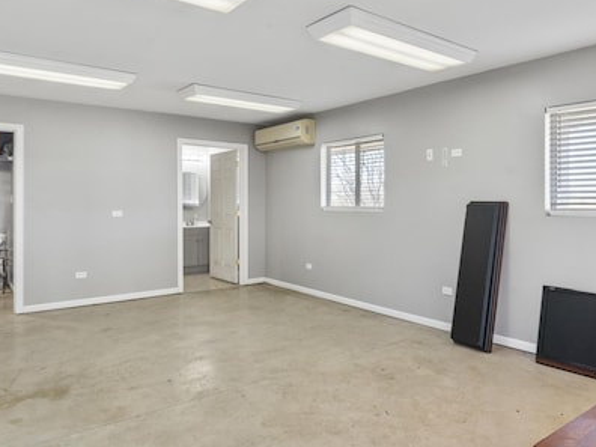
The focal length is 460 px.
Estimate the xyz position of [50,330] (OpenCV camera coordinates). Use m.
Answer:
(-2.53, 1.11, 5.10)

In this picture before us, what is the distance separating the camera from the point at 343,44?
3370 millimetres

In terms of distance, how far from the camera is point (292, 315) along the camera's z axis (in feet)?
18.0

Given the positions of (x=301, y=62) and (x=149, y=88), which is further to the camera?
(x=149, y=88)

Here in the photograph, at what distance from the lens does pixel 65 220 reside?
614 cm

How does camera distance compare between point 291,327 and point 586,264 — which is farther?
point 291,327

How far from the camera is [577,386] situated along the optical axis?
10.4 ft

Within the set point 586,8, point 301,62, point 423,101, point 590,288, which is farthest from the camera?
point 423,101

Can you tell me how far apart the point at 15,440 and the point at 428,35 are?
365cm

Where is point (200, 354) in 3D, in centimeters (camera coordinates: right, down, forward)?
(-83, 115, 418)

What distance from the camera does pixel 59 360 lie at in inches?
163

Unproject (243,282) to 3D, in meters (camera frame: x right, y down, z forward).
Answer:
(-0.85, 0.94, 7.55)

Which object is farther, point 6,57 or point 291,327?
point 291,327

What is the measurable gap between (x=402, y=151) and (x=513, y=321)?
2.18 meters

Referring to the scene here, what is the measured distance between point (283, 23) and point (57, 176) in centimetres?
410

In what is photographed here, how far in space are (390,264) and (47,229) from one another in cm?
420

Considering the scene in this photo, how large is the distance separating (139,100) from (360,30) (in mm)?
3657

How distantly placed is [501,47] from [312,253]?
12.7 ft

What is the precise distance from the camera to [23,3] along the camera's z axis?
10.0 feet

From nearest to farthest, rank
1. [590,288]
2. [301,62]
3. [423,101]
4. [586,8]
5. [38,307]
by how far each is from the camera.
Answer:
[586,8] → [590,288] → [301,62] → [423,101] → [38,307]

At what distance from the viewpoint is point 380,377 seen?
347 cm

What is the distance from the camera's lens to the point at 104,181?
6.38m

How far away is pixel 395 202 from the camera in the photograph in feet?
17.2
